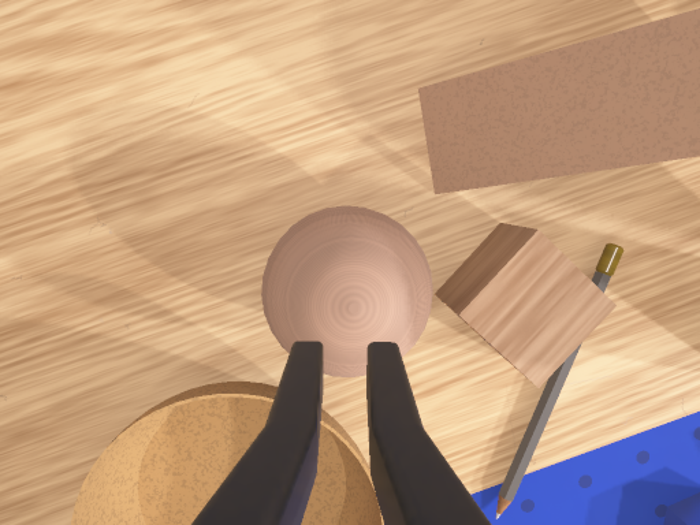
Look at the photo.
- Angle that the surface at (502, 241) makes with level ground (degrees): 90°
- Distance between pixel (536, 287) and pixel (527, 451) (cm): 9.3 cm
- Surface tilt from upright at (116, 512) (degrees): 23°
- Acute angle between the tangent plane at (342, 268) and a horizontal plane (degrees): 23°
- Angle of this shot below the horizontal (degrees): 82°
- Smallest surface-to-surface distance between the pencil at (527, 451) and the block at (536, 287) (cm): 0.8 cm
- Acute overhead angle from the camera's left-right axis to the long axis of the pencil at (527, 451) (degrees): 69°
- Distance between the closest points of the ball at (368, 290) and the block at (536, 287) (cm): 0.9 cm
